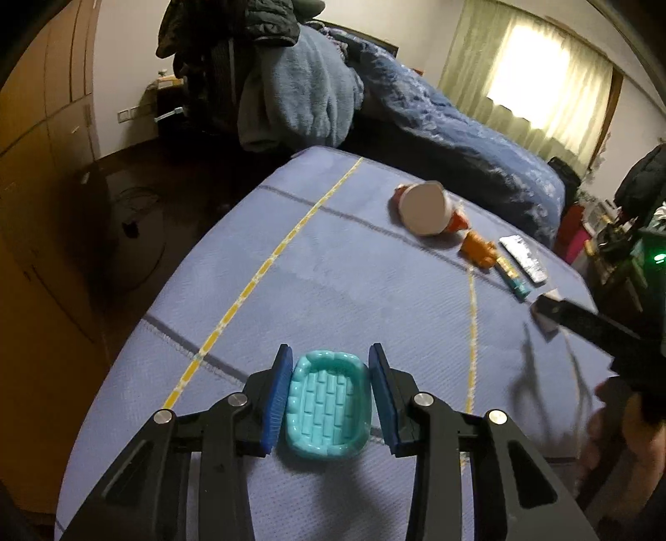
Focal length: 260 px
pixel of the teal tray ... (327, 410)
blue desk visible ... yes
the surface at (148, 129) range from camera ... 47.6 inches
